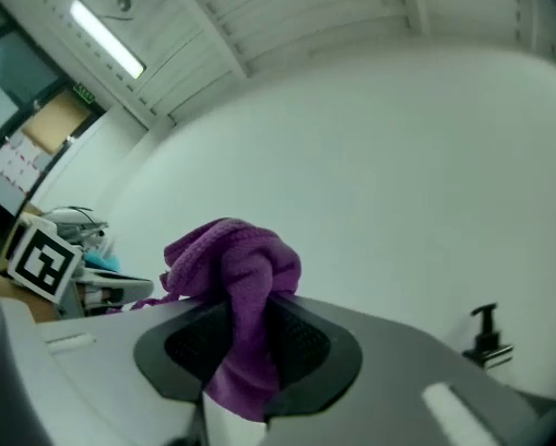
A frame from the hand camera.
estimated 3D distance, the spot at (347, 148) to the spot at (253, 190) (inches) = 12.5
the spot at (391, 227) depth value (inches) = 12.3
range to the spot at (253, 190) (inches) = 20.3
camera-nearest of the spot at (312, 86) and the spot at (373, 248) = spot at (373, 248)
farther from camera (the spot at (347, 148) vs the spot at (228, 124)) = spot at (228, 124)
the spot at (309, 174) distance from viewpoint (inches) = 18.2
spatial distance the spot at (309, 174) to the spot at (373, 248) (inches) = 10.2
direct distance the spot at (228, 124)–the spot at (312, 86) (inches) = 22.1
